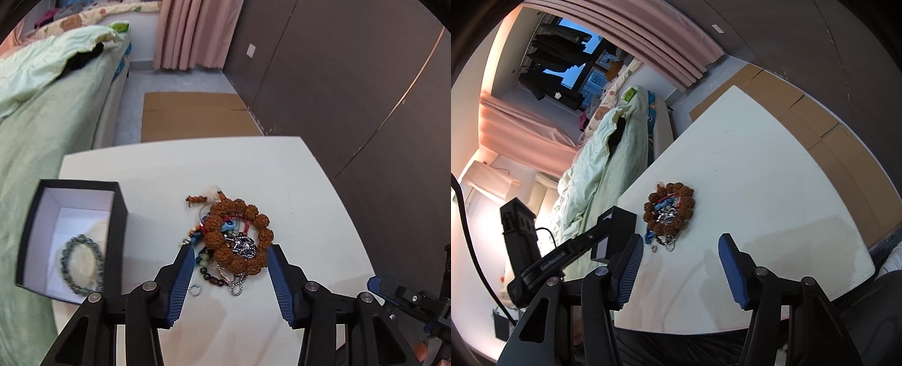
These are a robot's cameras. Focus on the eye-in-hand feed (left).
Which has the larger distance to the camera, the dark wall panel located at (368, 91) or the surface at (232, 178)? Tell me briefly. The dark wall panel located at (368, 91) is further away.
closer to camera: the black box located at (115, 242) or the white table located at (259, 169)? Tell me briefly. It's the black box.
So how far away from us is the surface at (279, 159) in this picture? Tell me briefly. The depth is 32.0 cm.
